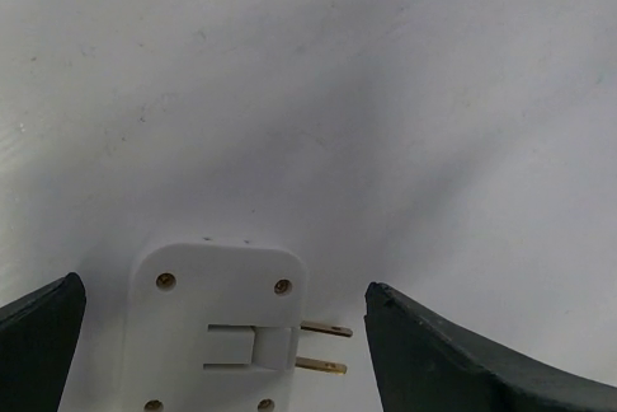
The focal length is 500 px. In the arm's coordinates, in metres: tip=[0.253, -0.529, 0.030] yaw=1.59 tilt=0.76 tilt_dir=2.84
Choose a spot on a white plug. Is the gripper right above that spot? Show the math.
White plug: at (213, 323)
Spot straight below the gripper: (222, 291)
Gap right in the image ≈ -0.003 m
Gap up in the image ≈ -0.009 m
Image right, in the arm's axes = (cos(yaw), sin(yaw)) = (cos(1.59), sin(1.59)) = (-0.019, 1.000)
Image up, in the arm's axes = (-sin(yaw), cos(yaw)) = (-1.000, -0.019)
Move = gap right · image right + gap up · image up = -0.003 · (-0.019, 1.000) + (-0.009) · (-1.000, -0.019) = (0.009, -0.003) m
Target = tip + move = (0.253, -0.529) + (0.009, -0.003) = (0.262, -0.532) m
Distance to move = √(0.009² + (-0.003)²) = 0.009 m
Lined up (within 0.02 m)? 0.009 < 0.02, so yes
